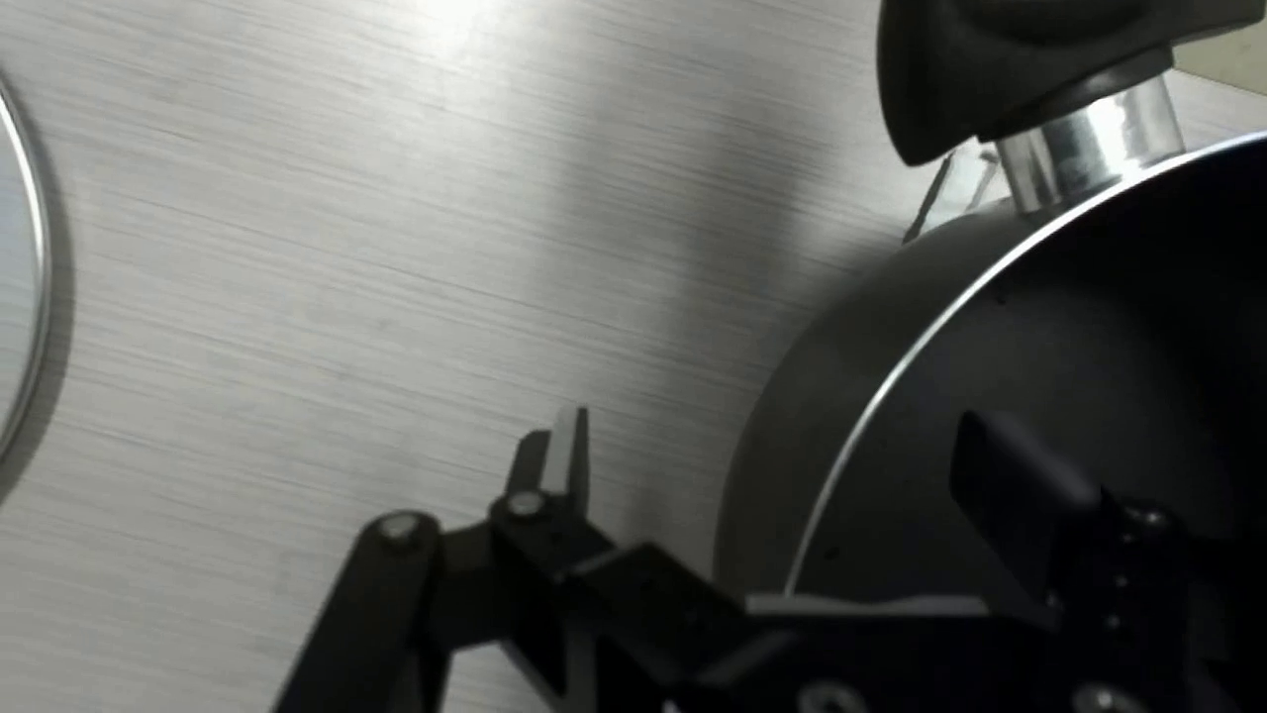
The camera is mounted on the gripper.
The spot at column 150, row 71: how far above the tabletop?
0 millimeters.

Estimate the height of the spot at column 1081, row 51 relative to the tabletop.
116 millimeters.

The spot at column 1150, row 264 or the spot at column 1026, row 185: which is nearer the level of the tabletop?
The spot at column 1150, row 264.

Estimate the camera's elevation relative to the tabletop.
254 millimeters.

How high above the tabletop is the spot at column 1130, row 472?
18 millimeters.

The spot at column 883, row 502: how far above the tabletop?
23 millimeters.

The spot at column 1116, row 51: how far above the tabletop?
116 millimeters.

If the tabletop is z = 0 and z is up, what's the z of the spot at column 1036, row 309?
26 millimeters.

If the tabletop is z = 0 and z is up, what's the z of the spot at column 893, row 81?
110 millimeters.

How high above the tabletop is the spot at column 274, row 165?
0 millimeters.

